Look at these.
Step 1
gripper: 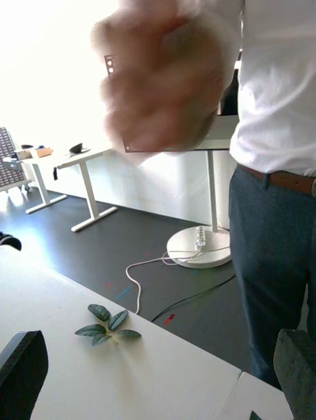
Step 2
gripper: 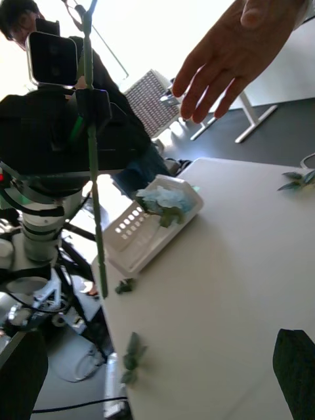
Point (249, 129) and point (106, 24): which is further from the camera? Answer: Point (106, 24)
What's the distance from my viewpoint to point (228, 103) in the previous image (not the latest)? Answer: Approximately 1454 mm
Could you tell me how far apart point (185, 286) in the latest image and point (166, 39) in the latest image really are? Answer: Approximately 3502 mm
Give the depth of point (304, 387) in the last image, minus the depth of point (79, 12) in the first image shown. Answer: -1947 mm
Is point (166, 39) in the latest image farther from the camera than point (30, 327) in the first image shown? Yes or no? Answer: Yes
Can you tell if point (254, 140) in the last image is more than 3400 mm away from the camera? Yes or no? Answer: No
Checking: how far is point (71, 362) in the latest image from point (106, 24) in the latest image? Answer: Approximately 4534 mm
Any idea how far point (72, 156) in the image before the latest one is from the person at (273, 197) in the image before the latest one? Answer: Approximately 2245 mm
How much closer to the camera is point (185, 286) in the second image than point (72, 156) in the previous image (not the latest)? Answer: 1781 mm
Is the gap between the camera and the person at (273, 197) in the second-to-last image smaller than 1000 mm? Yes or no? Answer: Yes
